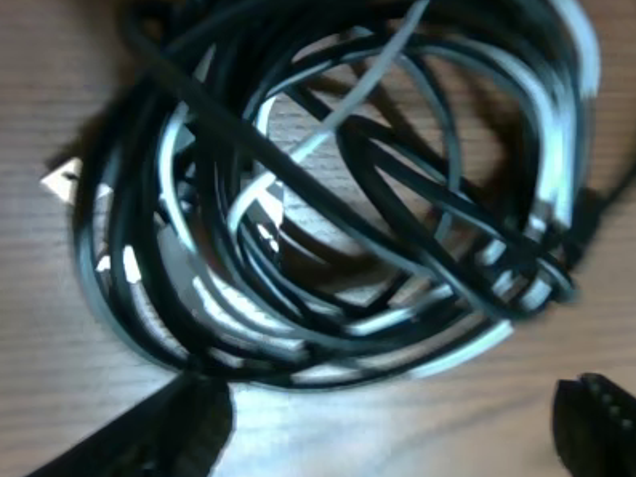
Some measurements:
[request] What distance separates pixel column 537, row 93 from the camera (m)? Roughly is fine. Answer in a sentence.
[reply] Relative to the camera, pixel column 537, row 93 sits at a depth of 0.13 m.
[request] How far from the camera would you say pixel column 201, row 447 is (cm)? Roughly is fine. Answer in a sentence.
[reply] In this image, the depth of pixel column 201, row 447 is roughly 9 cm.
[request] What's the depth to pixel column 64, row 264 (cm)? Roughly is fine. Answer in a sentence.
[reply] From the viewpoint of this photo, pixel column 64, row 264 is 16 cm away.
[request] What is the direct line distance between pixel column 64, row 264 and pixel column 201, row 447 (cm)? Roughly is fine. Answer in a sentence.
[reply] The straight-line distance between pixel column 64, row 264 and pixel column 201, row 447 is 9 cm.
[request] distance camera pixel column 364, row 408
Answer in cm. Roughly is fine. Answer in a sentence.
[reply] The estimated depth of pixel column 364, row 408 from the camera is 20 cm.
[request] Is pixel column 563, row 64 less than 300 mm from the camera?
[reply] yes
